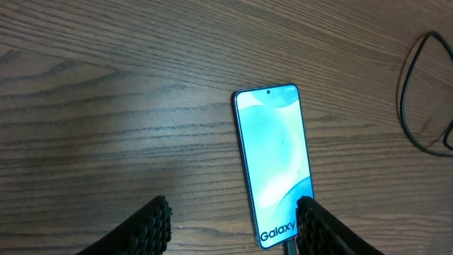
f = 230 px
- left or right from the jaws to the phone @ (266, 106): right
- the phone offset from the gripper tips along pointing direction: 14.3 cm
